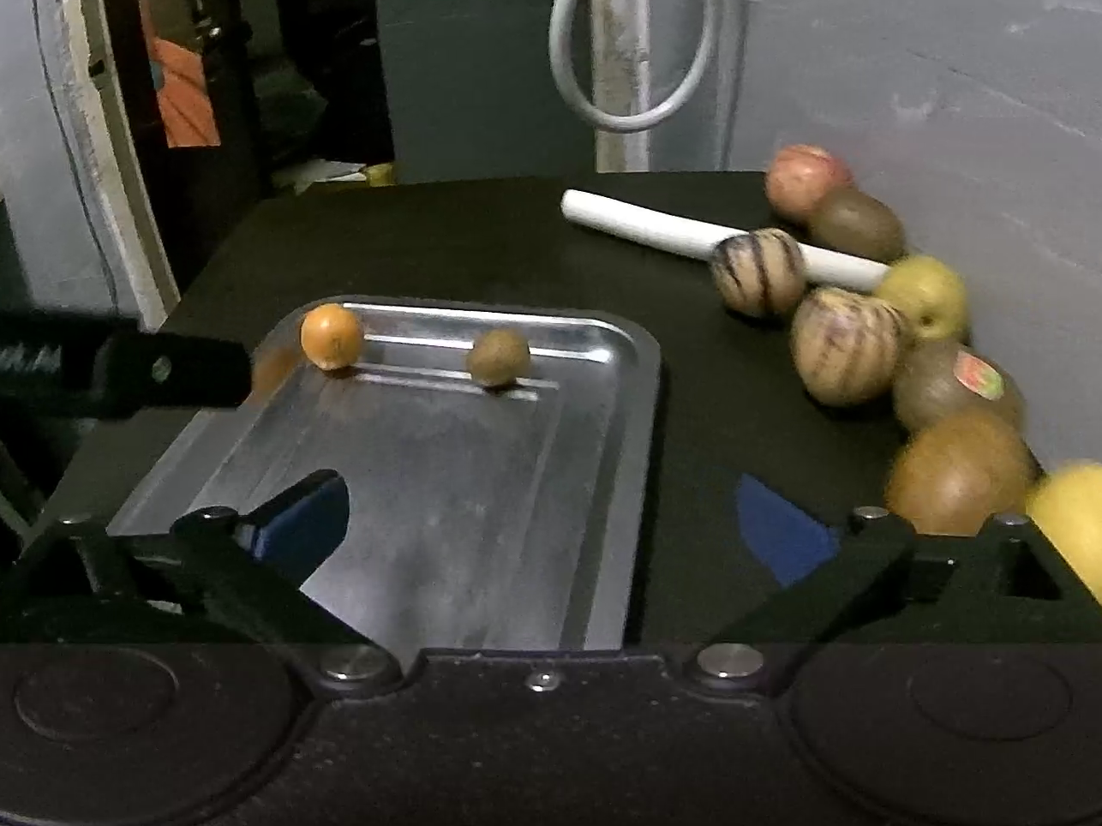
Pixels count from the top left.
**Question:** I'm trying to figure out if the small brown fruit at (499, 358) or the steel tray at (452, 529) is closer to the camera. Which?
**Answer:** The steel tray, it seems.

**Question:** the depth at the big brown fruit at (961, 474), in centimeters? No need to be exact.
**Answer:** Estimated at 19 centimeters.

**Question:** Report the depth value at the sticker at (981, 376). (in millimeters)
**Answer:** About 224 millimeters.

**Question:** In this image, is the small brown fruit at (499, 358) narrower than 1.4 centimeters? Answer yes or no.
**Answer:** no

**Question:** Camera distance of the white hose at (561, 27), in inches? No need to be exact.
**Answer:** Somewhere near 23 inches.

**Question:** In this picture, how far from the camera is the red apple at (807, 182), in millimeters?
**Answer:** About 409 millimeters from the camera.

